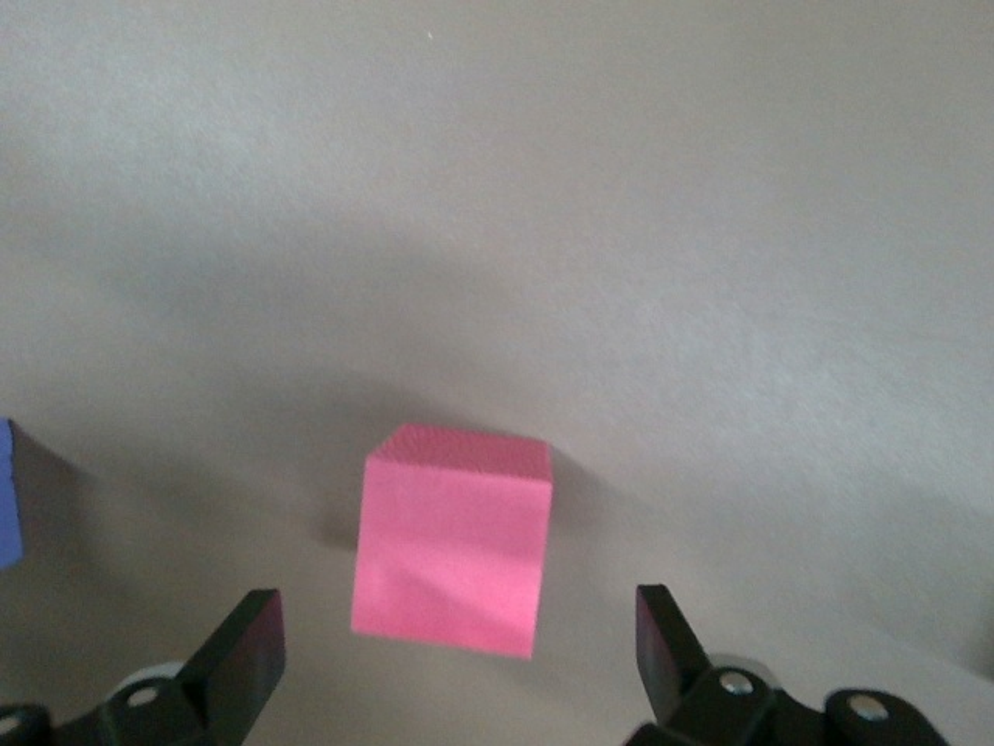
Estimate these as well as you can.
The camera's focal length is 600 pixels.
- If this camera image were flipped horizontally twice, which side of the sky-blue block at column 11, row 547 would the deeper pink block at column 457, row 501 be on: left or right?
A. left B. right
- B
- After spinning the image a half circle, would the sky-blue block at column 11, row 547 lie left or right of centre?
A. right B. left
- A
